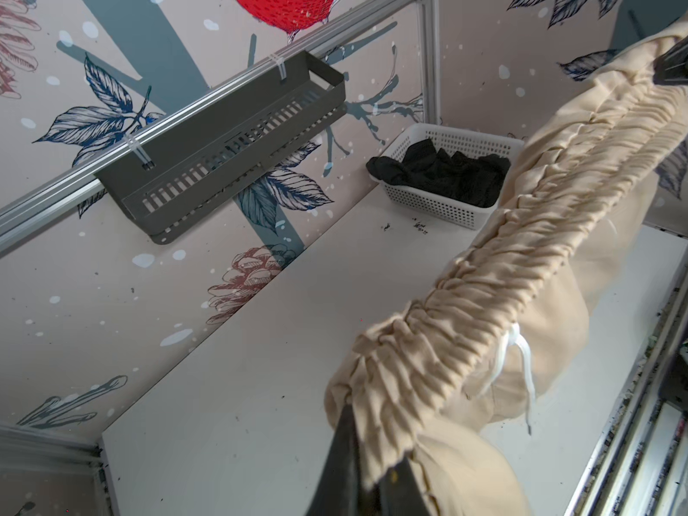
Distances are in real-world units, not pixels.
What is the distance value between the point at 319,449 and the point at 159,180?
0.514 m

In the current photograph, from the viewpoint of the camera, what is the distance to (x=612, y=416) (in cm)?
43.8

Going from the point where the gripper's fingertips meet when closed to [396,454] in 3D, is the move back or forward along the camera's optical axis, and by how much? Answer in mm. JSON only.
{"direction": "back", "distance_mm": 24}

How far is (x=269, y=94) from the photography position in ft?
1.818

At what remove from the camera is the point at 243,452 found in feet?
1.861

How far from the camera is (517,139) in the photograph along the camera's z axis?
2.314 feet

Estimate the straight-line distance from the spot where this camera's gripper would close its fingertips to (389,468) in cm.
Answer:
2.8

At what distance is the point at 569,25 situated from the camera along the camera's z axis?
20.98 inches

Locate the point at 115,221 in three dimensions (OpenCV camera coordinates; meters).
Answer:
(-0.396, -0.060, 0.537)

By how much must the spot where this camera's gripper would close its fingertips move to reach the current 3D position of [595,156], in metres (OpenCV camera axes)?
(0.134, -0.101, 0.055)

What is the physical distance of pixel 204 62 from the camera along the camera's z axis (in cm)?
51.5

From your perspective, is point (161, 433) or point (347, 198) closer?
point (161, 433)

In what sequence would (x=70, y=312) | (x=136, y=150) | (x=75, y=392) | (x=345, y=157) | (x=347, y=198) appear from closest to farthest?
(x=136, y=150) < (x=70, y=312) < (x=75, y=392) < (x=345, y=157) < (x=347, y=198)

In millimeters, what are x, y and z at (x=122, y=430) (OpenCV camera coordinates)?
(-467, 343, 663)

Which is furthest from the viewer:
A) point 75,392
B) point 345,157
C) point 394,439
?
point 345,157

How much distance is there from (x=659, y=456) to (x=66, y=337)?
0.987 metres

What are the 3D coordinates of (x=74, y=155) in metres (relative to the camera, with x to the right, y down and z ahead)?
(-0.406, -0.145, 0.467)

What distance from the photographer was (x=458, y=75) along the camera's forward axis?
0.782 m

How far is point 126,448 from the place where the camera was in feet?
2.093

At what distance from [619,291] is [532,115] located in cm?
43.2

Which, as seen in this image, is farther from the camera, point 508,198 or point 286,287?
point 286,287

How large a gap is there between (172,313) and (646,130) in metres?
0.785

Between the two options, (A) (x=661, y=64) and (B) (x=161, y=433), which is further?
(B) (x=161, y=433)

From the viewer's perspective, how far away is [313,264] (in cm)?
79.2

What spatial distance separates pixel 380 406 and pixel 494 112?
0.893m

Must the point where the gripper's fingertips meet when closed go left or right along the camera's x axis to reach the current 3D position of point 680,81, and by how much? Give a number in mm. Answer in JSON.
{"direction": "right", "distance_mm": 195}

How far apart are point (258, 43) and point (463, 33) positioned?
51.1cm
